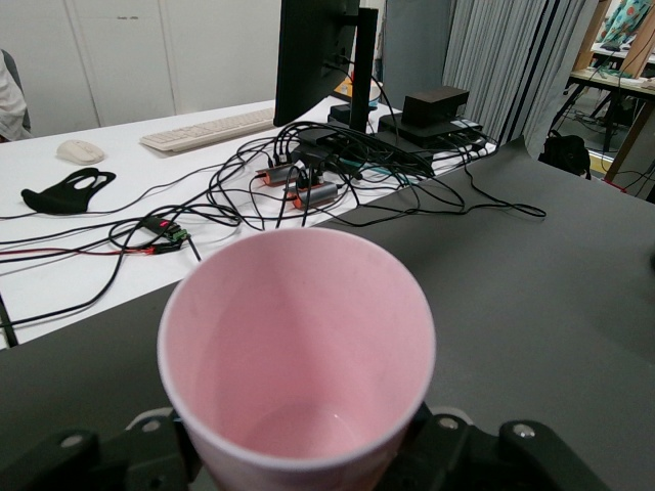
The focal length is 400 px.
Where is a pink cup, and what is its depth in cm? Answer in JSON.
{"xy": [297, 347], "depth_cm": 16.2}
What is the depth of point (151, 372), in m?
0.447
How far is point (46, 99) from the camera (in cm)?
174.7
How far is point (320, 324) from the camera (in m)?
0.154
